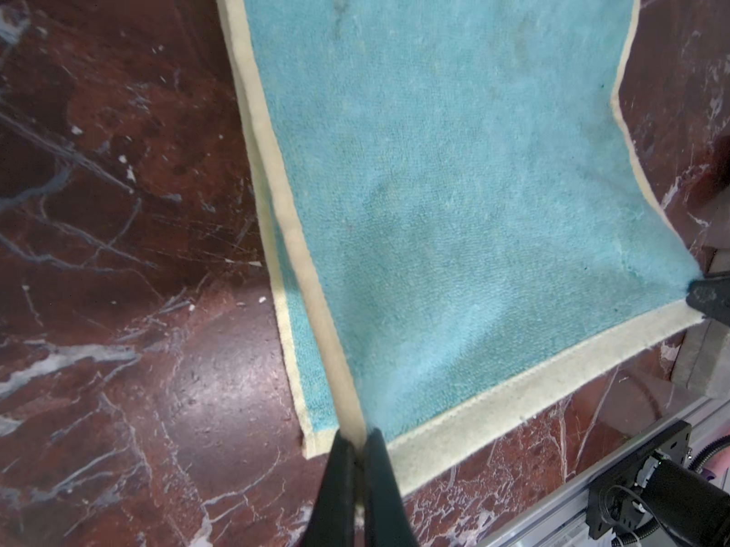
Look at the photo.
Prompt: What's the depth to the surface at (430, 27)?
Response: 5.7 inches

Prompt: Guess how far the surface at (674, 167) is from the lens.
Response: 11.6 inches

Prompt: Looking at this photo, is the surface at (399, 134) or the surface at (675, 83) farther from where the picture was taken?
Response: The surface at (675, 83)

